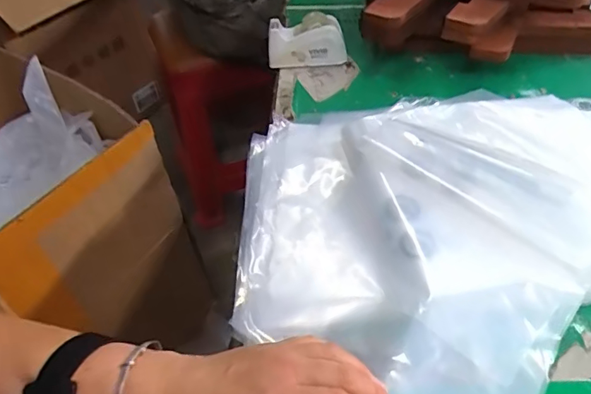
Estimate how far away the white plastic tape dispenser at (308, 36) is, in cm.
72.7
